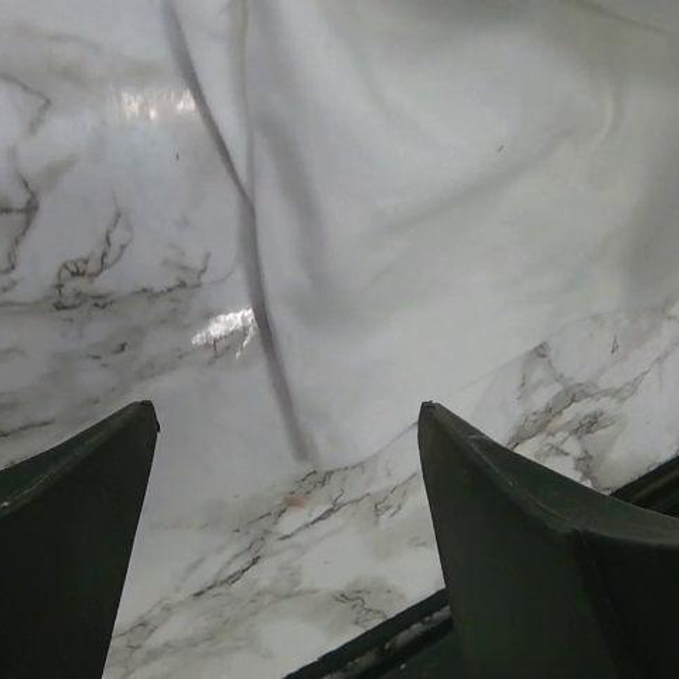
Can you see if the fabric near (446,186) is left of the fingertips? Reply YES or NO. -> NO
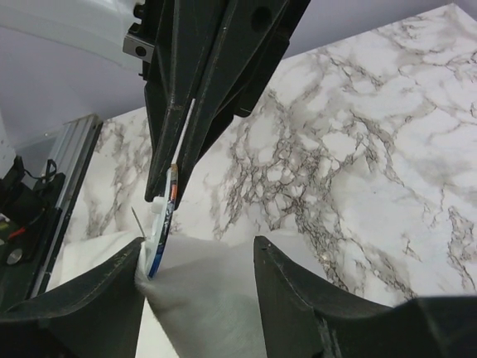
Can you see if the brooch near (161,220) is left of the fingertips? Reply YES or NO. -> YES
